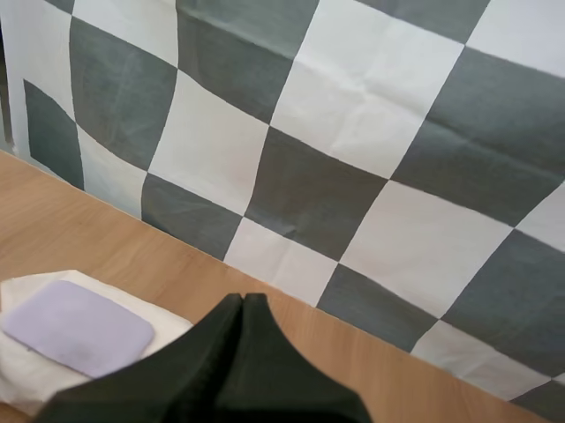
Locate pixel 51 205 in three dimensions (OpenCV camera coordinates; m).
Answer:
(-0.337, -0.013, 0.491)

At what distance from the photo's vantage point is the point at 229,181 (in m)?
0.488

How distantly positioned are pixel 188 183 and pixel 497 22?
41.2 centimetres

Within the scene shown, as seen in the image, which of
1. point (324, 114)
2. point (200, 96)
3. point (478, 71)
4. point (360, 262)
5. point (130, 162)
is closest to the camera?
point (478, 71)

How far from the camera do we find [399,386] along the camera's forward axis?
453 mm

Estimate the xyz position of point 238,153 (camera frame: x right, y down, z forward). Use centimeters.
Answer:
(-6.1, -8.2, 45.8)

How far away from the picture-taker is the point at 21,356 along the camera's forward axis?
0.267 meters

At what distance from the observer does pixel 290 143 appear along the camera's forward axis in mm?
419

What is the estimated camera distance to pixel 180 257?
0.501 m

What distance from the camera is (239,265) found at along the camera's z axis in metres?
0.521

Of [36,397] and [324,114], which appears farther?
[324,114]

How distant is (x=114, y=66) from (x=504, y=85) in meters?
0.472

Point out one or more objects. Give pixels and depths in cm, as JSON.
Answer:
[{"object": "pack", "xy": [26, 374], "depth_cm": 26.3}]

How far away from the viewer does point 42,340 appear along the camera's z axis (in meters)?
0.275

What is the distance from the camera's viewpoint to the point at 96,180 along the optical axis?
55.2 centimetres

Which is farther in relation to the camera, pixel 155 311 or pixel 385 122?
pixel 385 122

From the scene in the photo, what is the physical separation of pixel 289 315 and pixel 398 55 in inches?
13.97

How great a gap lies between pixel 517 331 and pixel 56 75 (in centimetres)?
73.6
